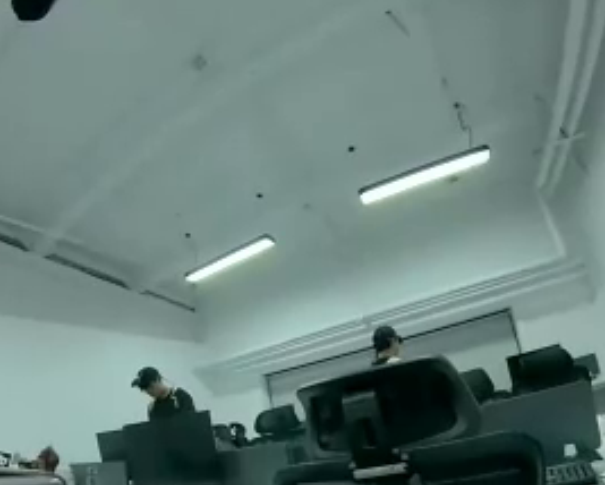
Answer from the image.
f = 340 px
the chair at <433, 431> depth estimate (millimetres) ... 496
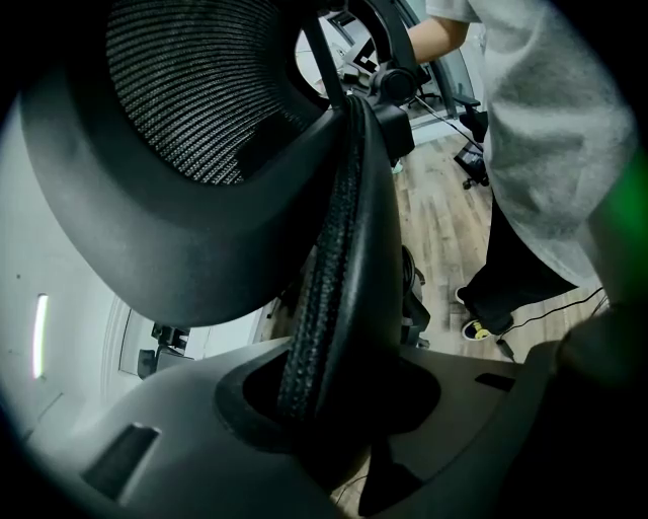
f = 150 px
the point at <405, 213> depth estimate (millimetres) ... 1213
